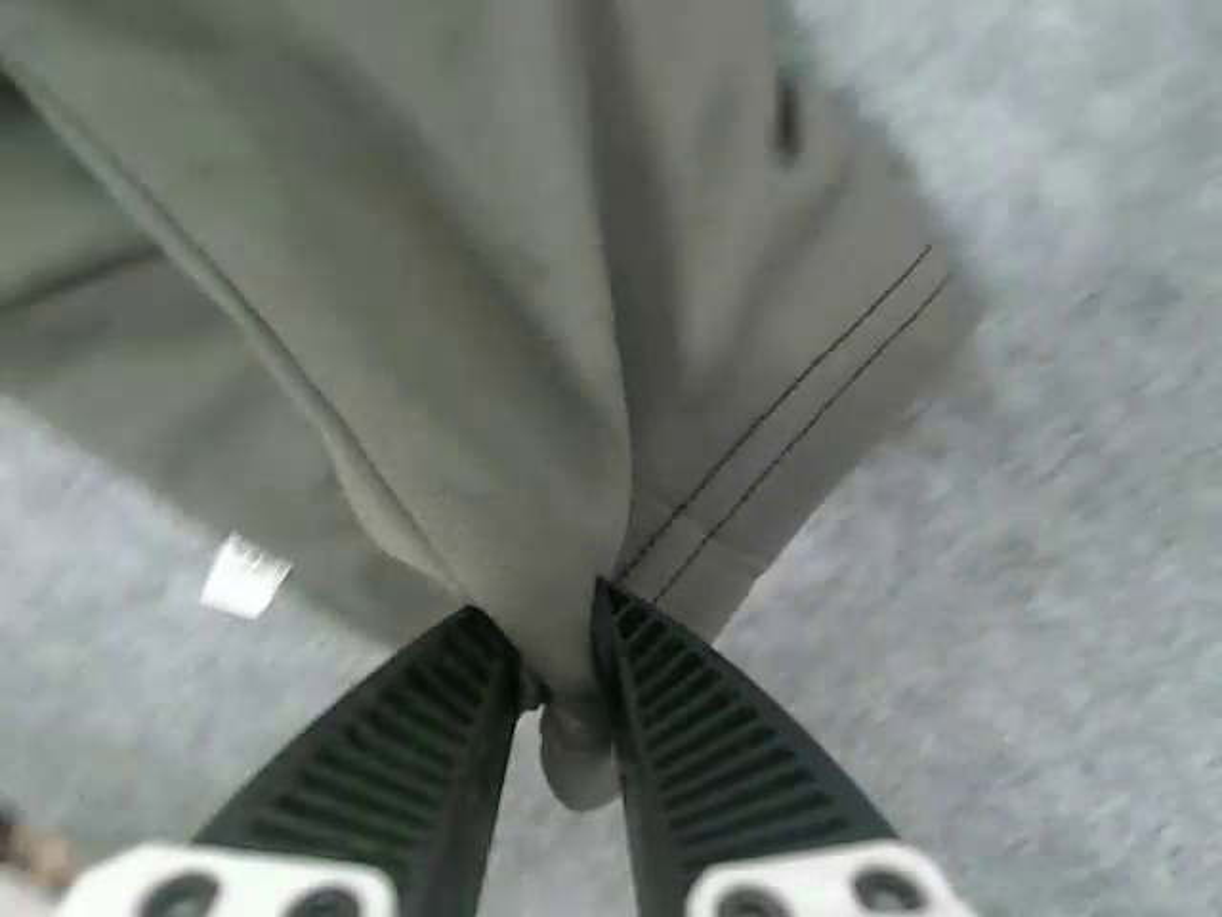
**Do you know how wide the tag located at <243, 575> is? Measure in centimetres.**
1.6 cm

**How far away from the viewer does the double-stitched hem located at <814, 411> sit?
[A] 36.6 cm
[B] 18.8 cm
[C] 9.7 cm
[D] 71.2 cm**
B

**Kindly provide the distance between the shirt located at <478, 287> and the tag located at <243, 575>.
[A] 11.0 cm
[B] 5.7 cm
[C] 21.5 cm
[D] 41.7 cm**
A

